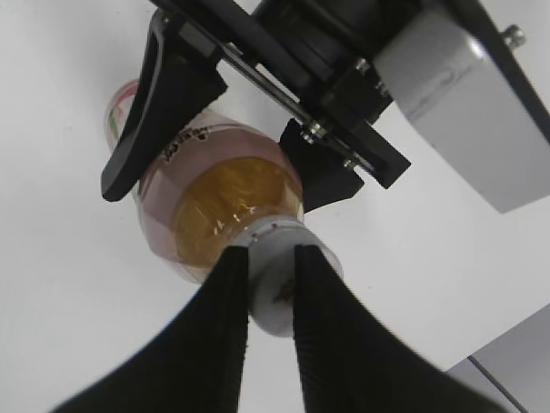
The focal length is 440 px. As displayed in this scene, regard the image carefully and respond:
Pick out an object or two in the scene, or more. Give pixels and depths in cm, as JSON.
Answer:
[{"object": "white cap", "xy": [276, 288], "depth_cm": 11.3}]

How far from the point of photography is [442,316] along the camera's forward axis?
49.9 centimetres

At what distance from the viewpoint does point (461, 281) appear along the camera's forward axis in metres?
0.490

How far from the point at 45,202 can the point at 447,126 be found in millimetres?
272

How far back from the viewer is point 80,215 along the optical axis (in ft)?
1.021

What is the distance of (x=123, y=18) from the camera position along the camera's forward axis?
277 mm

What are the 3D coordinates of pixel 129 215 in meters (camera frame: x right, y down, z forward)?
(-0.105, 0.006, 0.325)

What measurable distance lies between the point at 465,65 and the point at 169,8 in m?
0.094

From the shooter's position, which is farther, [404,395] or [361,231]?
[361,231]

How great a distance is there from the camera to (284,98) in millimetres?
166

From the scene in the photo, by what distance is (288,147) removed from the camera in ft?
0.665

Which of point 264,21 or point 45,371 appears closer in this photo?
point 264,21

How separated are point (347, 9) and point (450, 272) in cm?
39.7

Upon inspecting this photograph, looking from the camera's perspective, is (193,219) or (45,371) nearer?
(193,219)

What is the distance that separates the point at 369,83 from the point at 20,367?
12.93 inches

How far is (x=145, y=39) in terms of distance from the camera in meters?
0.286

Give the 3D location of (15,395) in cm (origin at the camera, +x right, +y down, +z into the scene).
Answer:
(-19.3, 14.1, 34.2)

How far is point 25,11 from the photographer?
256 mm
